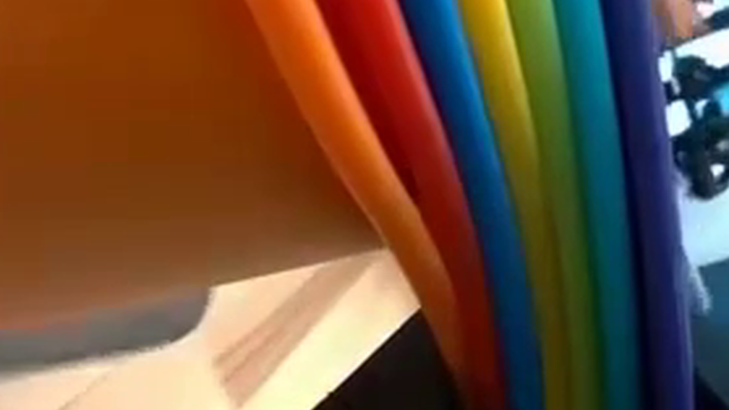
Is it the case that pixel (173, 275) lies farther from the camera than pixel (516, 3)?
Options: No | Yes
Yes
I'm trying to figure out if pixel (35, 223) or pixel (421, 408) is closer to the camera. Which?
Options: pixel (35, 223) | pixel (421, 408)
pixel (421, 408)
Camera-to-pixel (6, 37) range?
Options: 8.0 cm | 4.0 cm | 11.4 cm | 5.7 cm
8.0 cm
Depth to pixel (502, 406), please.
Options: 1.3 cm | 4.3 cm | 2.4 cm | 7.6 cm
7.6 cm
How much is the distance from pixel (516, 3) to pixel (6, 37)?
Options: 9.7 cm | 4.7 cm
4.7 cm
